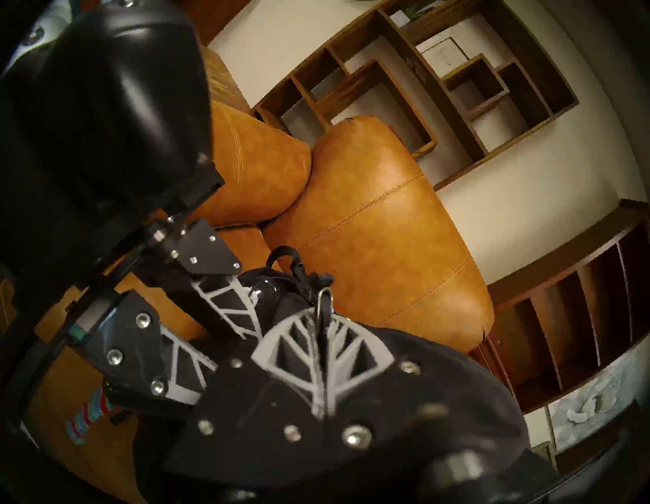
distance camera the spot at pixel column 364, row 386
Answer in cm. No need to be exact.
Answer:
6 centimetres
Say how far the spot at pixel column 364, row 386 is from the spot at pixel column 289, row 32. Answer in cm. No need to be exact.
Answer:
225 centimetres
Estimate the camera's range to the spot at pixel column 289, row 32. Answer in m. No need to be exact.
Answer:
1.62 metres
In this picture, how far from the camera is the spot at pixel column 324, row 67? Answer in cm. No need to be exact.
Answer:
154 centimetres
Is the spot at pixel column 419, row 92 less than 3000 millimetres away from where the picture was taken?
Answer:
Yes
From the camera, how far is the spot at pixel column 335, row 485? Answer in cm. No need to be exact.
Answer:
4 centimetres
